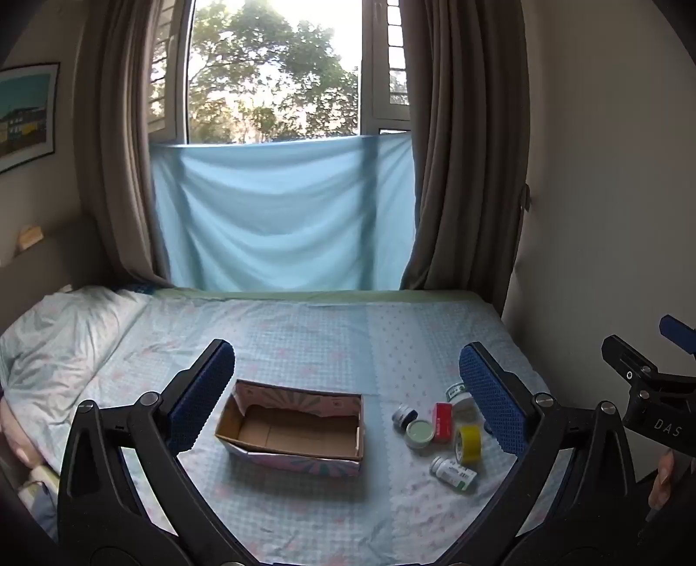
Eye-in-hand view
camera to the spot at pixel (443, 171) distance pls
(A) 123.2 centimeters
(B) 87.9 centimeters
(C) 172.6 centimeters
B
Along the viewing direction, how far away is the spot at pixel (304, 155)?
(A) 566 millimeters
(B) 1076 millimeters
B
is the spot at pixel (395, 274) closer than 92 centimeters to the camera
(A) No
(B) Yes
A
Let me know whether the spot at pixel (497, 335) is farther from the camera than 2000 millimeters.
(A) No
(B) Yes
A
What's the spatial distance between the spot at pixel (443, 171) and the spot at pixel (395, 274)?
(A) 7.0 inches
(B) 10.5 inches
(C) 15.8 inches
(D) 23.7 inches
D
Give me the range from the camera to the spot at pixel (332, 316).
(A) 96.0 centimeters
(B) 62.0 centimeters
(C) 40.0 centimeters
A
